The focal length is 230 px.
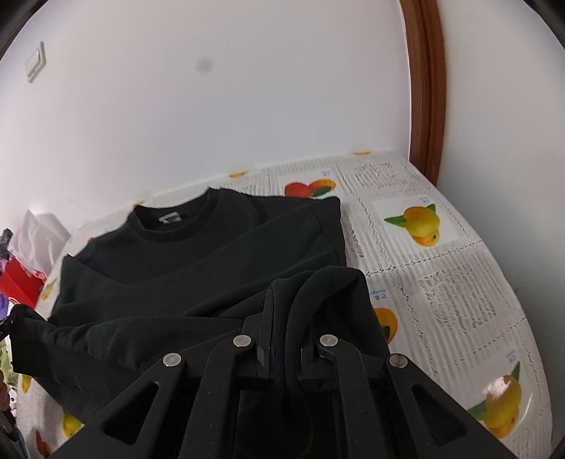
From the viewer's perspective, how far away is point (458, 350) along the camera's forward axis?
133 mm

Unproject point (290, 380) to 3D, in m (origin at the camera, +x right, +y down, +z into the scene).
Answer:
(0.003, 0.064, 0.081)

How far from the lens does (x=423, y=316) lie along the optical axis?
168 mm

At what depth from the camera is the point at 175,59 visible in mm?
264

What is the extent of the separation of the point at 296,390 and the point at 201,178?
0.417 metres

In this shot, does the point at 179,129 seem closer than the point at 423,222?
No

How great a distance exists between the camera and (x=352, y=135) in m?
0.377

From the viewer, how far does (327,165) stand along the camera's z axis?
0.384 metres

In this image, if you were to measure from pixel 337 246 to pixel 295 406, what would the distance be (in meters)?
0.170

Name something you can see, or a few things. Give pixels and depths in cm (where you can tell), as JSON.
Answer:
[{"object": "black sweater", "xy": [207, 254], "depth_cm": 26.0}, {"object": "tablecloth", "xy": [499, 388]}]

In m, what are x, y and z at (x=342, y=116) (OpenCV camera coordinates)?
(0.104, -0.197, 0.353)

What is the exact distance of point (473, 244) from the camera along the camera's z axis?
0.204 metres

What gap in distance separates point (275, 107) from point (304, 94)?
0.175 ft

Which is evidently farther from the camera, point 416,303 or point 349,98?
point 349,98

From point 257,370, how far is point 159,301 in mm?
197

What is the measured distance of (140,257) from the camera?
0.280 m

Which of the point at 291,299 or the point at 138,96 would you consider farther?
the point at 138,96

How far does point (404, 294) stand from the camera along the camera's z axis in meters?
0.190
